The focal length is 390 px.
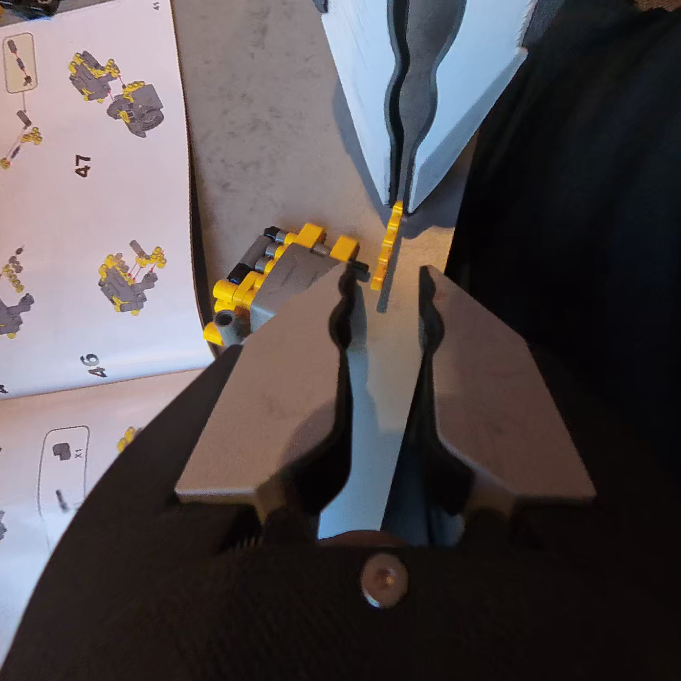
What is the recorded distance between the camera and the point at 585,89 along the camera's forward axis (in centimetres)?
15.0

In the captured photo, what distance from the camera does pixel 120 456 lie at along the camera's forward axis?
77mm

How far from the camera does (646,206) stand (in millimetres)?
113

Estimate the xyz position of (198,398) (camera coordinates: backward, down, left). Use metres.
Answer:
(-0.086, 0.011, 0.028)

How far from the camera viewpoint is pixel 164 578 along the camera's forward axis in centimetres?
6.0

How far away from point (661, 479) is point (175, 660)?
7.3 cm

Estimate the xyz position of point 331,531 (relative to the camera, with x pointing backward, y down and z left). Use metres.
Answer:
(-0.174, 0.078, 0.002)

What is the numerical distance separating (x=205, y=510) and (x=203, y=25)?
215 millimetres

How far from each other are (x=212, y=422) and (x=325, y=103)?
155mm

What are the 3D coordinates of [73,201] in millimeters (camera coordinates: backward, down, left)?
(-189, -65, 118)

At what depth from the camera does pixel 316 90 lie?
0.567 ft

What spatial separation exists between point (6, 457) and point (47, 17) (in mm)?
205

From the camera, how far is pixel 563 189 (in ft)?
0.466

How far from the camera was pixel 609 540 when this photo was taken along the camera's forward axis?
0.056 meters

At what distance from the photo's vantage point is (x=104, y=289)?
179 mm

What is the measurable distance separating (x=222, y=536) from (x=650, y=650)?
0.056 m

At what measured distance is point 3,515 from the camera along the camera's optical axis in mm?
180

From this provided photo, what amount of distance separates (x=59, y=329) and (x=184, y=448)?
0.460 feet
